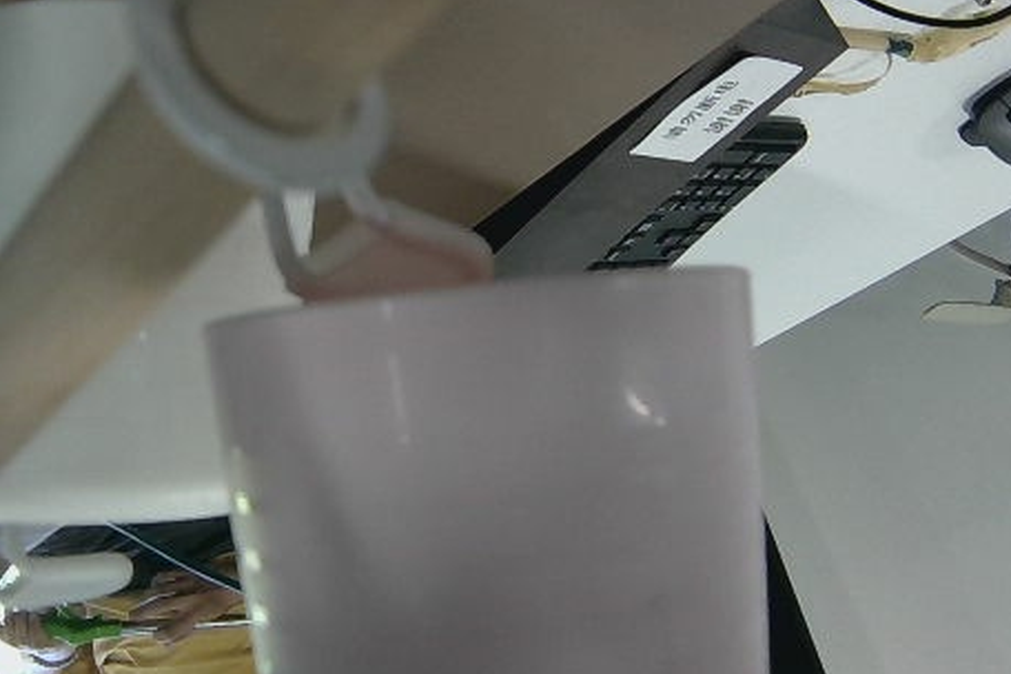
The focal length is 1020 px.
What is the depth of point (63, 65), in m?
0.17
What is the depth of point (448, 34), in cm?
34.7
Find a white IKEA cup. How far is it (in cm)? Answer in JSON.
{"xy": [495, 482], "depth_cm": 10.8}
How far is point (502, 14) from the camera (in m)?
0.35
